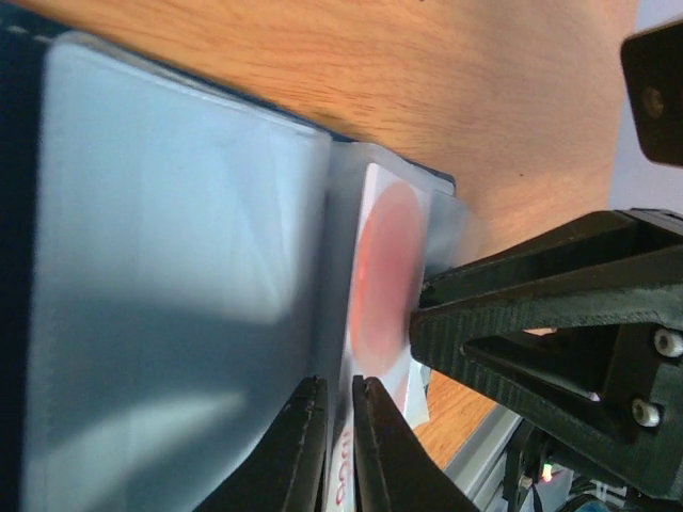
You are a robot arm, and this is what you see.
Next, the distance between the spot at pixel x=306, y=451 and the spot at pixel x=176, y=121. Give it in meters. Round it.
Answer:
0.06 m
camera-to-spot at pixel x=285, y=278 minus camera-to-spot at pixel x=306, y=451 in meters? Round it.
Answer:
0.03 m
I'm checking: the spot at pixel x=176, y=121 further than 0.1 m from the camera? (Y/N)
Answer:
N
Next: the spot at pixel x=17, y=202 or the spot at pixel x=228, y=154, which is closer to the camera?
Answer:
the spot at pixel x=17, y=202
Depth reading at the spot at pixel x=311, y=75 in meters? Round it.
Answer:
0.10 m
